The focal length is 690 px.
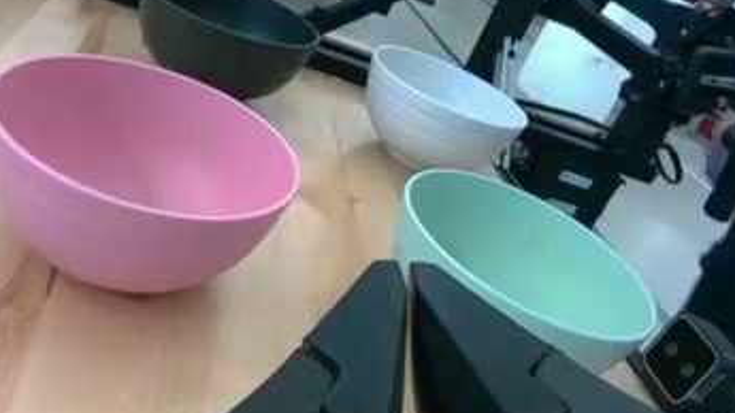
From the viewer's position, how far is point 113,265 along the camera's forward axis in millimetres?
248

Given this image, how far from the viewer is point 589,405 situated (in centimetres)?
6.3

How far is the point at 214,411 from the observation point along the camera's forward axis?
0.244 meters

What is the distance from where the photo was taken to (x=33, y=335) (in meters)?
0.238

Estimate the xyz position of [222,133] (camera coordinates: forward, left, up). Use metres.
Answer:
(0.333, 0.071, 0.036)

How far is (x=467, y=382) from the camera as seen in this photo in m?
0.072

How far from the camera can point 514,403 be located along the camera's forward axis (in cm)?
6.4

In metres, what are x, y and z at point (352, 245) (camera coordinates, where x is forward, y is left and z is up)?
(0.363, 0.008, -0.020)

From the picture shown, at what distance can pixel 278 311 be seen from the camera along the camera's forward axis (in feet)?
0.980

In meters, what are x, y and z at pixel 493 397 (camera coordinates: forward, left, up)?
(0.066, -0.012, -0.018)

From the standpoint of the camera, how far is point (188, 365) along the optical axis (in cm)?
25.6

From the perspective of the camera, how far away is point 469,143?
0.471m
